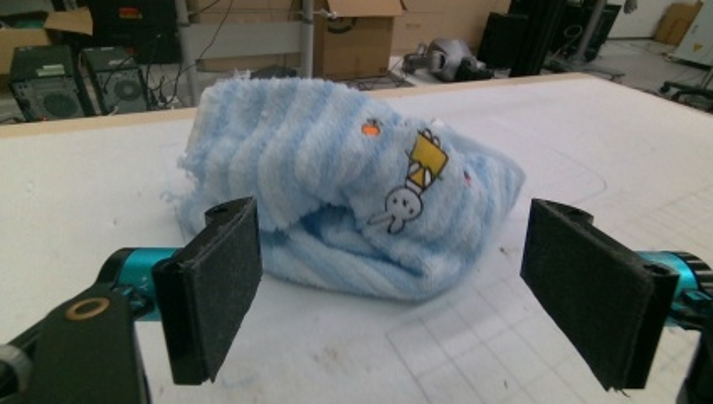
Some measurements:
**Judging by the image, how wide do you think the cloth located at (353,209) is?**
Approx. 9.9 cm

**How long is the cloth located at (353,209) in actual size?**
Approx. 16.6 cm

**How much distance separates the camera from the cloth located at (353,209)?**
Approx. 18.3 cm

